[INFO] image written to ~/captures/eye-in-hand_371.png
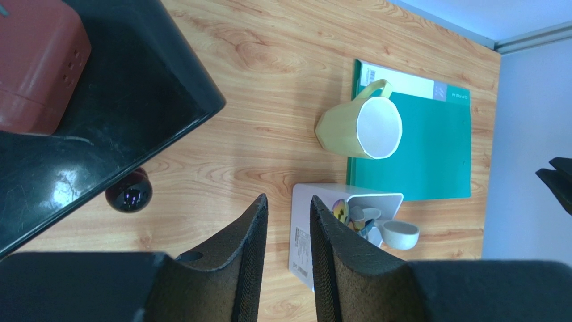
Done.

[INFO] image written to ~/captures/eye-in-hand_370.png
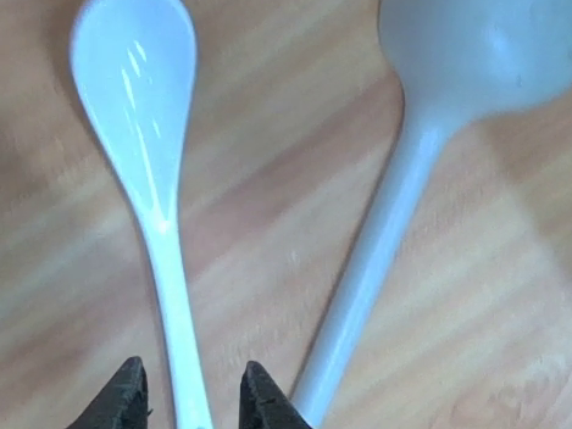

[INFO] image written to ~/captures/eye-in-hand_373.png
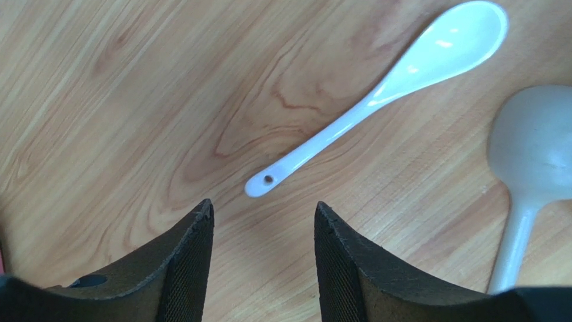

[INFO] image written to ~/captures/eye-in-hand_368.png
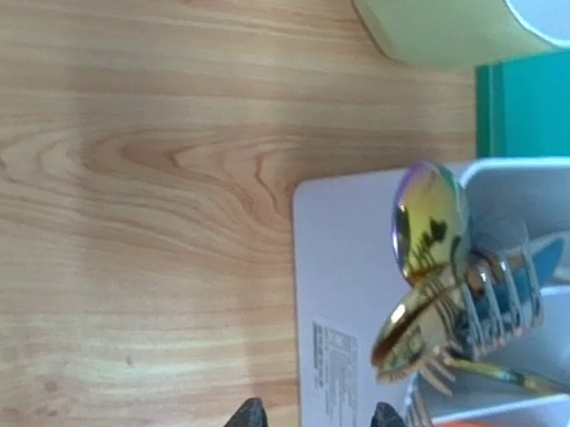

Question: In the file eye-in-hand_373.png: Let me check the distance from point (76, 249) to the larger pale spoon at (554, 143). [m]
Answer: about 0.229 m

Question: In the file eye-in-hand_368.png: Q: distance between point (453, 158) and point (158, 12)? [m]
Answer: about 0.164 m

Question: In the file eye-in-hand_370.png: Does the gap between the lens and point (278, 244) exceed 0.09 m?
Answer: yes

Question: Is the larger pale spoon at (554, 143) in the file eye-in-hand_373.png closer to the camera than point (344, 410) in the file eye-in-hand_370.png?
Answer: yes

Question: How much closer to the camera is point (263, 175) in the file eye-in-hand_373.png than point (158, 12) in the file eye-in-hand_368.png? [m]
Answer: 0.200 m

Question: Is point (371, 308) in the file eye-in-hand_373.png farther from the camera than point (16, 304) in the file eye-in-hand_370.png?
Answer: no

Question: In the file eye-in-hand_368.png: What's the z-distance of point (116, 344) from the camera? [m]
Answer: about 0.372 m

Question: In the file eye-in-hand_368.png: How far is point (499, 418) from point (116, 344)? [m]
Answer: about 0.166 m

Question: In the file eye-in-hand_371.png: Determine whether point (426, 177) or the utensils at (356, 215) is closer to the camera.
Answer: the utensils at (356, 215)

